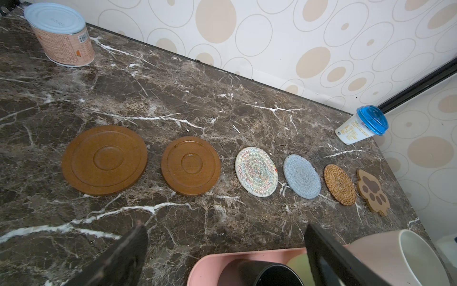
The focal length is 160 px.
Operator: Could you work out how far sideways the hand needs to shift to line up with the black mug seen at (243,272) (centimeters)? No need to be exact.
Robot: right: 2 centimetres
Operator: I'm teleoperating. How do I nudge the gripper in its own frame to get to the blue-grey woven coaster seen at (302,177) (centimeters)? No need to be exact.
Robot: right: 19 centimetres, down: 16 centimetres, forward: 25 centimetres
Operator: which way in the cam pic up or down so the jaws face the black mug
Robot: down
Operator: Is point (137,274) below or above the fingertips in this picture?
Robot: below
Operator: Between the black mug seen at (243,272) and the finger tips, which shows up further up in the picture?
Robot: the finger tips
